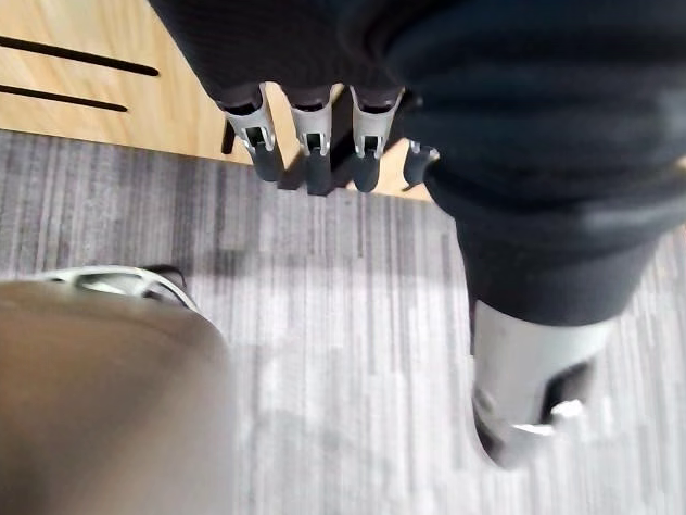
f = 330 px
Query: What's the range from the camera to the spot at pixel <255, 291>?
Result: Depth: 68.9 centimeters.
Query: Work out how far the spot at pixel <410, 331> is from the camera's viewpoint.
Result: Roughly 80.2 centimeters.
Query: Judging from the image, how far is the spot at pixel <651, 326> from the spot at pixel <410, 331>?
Result: Estimated: 82.9 centimeters.
Query: How far away does the spot at pixel <535, 107> sit from the point where this was shot?
Result: Depth: 5.2 centimeters.
Query: Compute the depth of the spot at pixel <217, 58> in camera coordinates.
Result: Maybe 8.1 centimeters.
